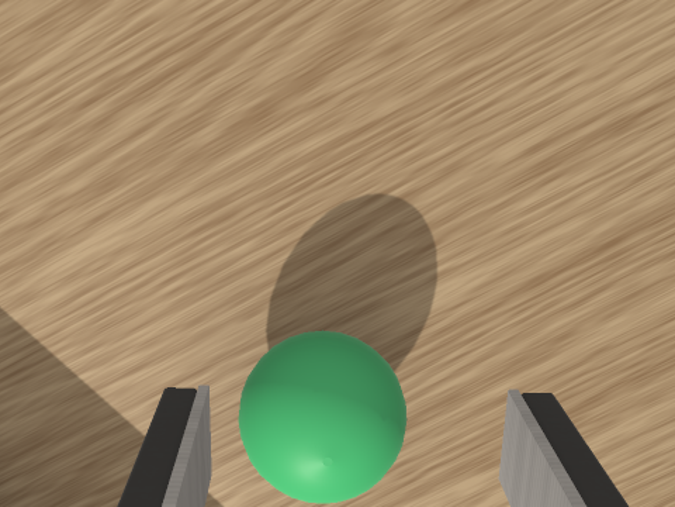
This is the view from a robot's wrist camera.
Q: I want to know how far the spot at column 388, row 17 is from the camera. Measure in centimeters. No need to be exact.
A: 24 cm
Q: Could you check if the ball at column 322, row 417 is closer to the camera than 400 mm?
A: Yes
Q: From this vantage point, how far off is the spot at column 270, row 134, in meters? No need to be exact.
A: 0.25 m
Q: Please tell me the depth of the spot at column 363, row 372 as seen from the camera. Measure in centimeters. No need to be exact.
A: 23 cm
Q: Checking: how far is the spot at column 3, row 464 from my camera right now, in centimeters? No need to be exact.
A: 27 cm
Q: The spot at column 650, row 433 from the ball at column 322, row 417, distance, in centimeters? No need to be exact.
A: 15 cm
